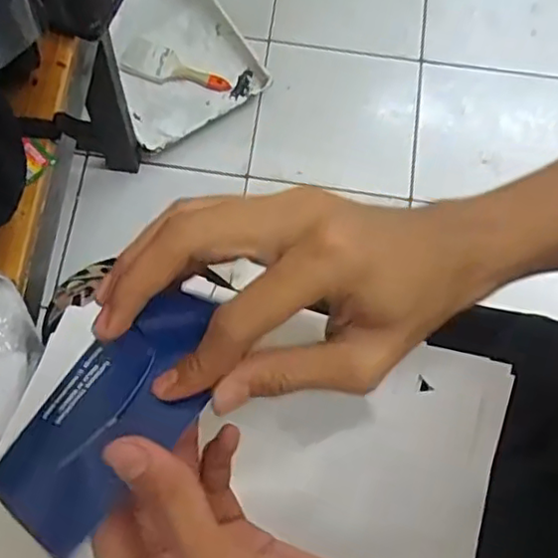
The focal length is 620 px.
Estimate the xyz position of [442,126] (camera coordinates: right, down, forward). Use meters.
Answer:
(0.341, -0.322, 1.385)

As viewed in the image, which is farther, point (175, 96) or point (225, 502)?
point (175, 96)

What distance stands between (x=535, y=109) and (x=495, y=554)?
1.144 m

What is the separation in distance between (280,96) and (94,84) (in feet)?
1.401

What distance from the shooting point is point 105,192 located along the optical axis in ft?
3.840

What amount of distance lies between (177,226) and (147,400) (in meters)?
0.073

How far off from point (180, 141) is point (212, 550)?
104.8 cm

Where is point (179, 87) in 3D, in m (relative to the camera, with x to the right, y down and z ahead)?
(-0.198, -0.376, 1.225)

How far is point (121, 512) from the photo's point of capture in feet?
0.752

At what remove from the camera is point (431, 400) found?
0.468m

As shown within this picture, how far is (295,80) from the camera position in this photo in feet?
4.322

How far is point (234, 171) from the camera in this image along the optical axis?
1211mm

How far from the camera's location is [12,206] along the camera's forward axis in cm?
52.7

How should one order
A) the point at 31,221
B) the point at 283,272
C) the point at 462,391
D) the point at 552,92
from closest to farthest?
the point at 283,272, the point at 462,391, the point at 31,221, the point at 552,92

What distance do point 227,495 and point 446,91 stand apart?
4.036 feet

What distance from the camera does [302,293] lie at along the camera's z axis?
0.747 ft

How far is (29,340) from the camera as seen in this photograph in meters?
0.585

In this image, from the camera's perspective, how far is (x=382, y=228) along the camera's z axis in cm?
24.8

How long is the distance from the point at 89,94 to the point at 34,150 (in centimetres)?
43.7

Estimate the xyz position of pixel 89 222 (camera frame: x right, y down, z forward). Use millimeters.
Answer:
(-369, -109, 1181)

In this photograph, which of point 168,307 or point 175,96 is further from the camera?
point 175,96

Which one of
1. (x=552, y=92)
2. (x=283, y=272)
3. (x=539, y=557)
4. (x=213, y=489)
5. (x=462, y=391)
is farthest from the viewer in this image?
(x=552, y=92)

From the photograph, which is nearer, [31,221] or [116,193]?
[31,221]
